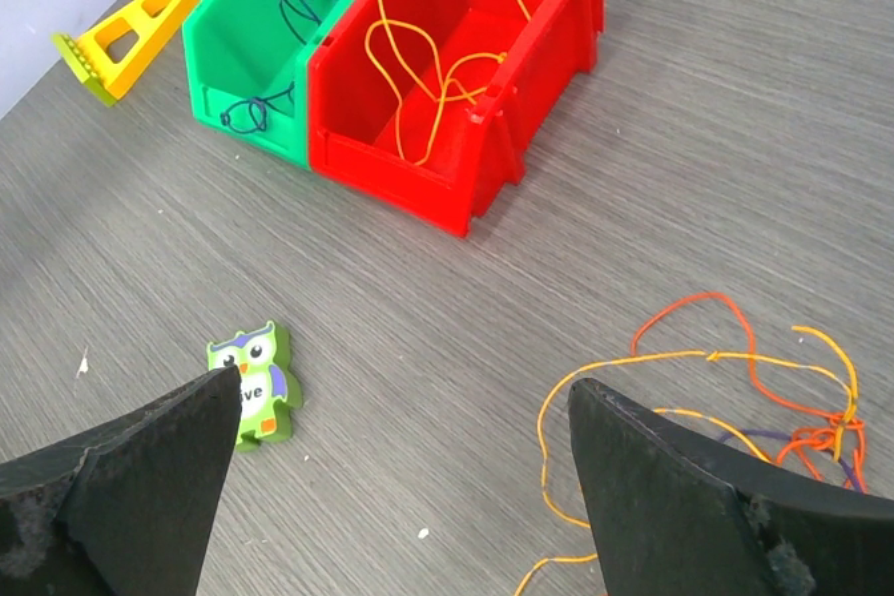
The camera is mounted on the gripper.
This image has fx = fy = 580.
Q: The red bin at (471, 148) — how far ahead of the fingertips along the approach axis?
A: Approx. 7 inches
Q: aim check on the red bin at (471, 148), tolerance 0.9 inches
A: No
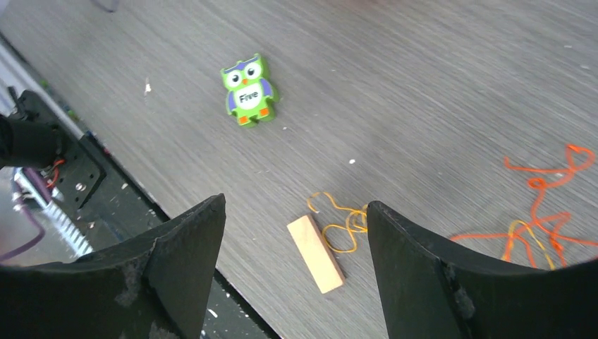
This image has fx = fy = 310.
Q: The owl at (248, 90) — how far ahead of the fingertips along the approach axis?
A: Approx. 7 inches
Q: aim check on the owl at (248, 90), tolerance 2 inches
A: No
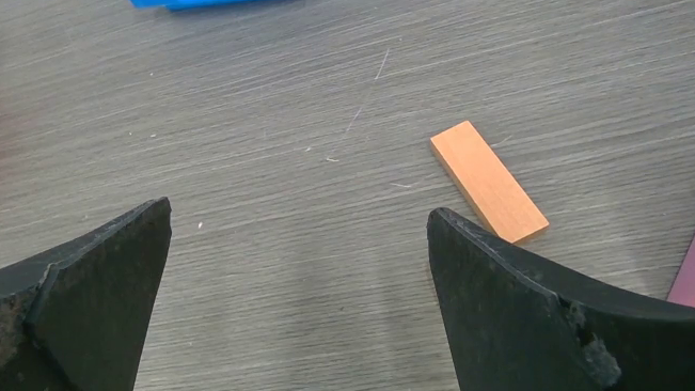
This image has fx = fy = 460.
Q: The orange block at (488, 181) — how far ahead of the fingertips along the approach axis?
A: Approx. 3 inches
